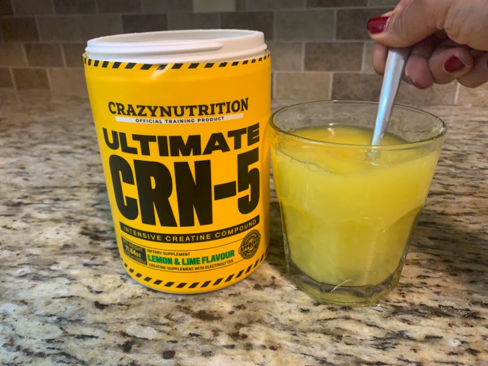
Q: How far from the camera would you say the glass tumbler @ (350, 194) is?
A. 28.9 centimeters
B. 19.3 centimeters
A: A
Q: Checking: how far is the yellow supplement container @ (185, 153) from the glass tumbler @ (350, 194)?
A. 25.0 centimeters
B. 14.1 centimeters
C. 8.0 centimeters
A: C
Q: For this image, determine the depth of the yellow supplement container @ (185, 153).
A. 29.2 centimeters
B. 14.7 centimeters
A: A
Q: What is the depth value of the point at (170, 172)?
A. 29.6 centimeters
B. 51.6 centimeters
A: A
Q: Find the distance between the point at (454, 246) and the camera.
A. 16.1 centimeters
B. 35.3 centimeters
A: B
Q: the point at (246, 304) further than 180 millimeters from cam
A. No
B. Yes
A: B
